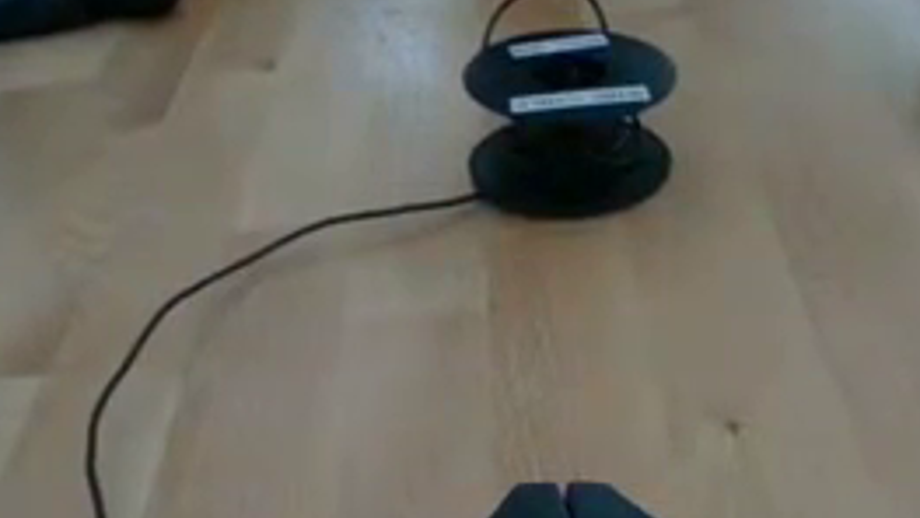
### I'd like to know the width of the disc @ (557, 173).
2.8 centimeters

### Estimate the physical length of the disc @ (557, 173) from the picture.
6.4 centimeters

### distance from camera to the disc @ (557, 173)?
35.9 centimeters

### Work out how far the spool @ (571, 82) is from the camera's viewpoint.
36.3 centimeters

